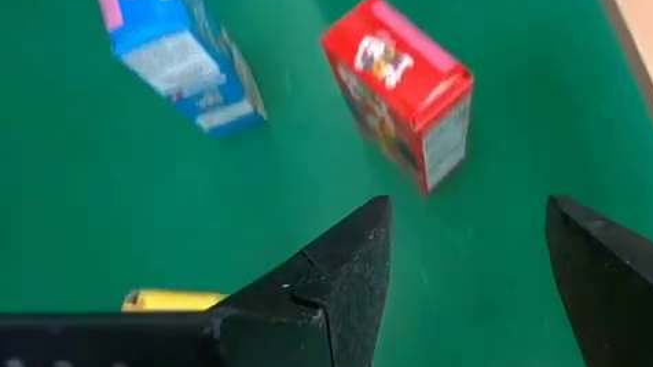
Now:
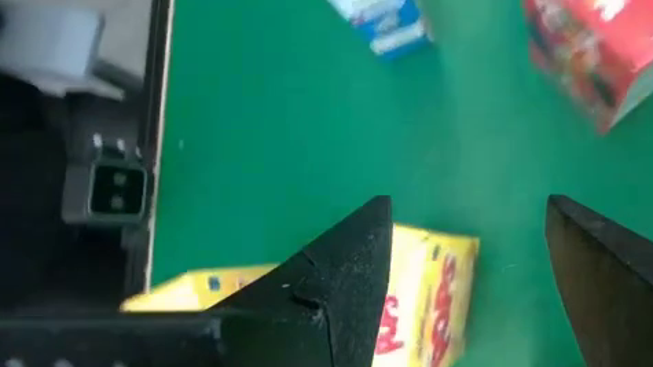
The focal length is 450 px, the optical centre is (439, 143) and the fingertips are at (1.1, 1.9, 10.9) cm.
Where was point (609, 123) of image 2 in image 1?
[426, 185]
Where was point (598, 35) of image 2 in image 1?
[386, 100]
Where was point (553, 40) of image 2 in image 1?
[363, 110]
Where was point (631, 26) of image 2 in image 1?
[410, 93]
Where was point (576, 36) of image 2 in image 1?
[376, 104]
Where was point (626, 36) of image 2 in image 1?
[406, 101]
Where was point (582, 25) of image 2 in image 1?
[373, 93]
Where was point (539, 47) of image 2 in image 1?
[357, 118]
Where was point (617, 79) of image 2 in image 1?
[409, 139]
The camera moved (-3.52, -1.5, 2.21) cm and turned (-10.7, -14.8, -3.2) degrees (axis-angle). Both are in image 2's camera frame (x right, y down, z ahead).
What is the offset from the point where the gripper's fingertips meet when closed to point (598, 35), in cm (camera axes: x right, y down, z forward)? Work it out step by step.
Match in image 1: (386, 100)
Lens distortion: small
Without the rotation = (386, 100) rotated by (10.7, 14.8, 3.2) degrees = (508, 12)
Shift in x = 508 - 598 = -90 px
Pixels from centre = 508 - 439 = 69 px
Depth = (focal length · move right - pixels from centre · move ahead) / shift = (450 · (-3.52) - 69 · 2.21) / (-90) = (-1584 - 152.49) / (-90) = -1736.49 / (-90) = 19.3 cm
Right of the camera = (x - centre x) · depth / focal length = (598 - 439) · 19.3 / 450 = 6.8 cm
Down from the camera = (y - centre y) · depth / focal length = (35 - 143) · 19.3 / 450 = -4.6 cm
Offset = (right, down, depth) - fingertips = (6.8, -4.6, 19.3) - (1.1, 1.9, 10.9) = (5.7, -6.5, 8.4) cm
Would closing now pinch that exact spot? no
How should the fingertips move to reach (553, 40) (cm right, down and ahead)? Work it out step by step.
Match in image 1: (363, 110)
Lens distortion: small
Without the rotation = (363, 110) rotated by (10.7, 14.8, 3.2) degrees = (484, 23)
Shift in x = 484 - 553 = -69 px
Pixels from centre = 484 - 439 = 45 px
Depth = (focal length · move right - pixels from centre · move ahead) / shift = (450 · (-3.52) - 45 · 2.21) / (-69) = (-1584 - 99.45) / (-69) = -1683.45 / (-69) = 24.4 cm
Right of the camera = (x - centre x) · depth / focal length = (553 - 439) · 24.4 / 450 = 6.2 cm
Down from the camera = (y - centre y) · depth / focal length = (40 - 143) · 24.4 / 450 = -5.6 cm
Offset = (right, down, depth) - fingertips = (6.2, -5.6, 24.4) - (1.1, 1.9, 10.9) = (5.1, -7.5, 13.5) cm
Would closing now pinch that exact spot? no
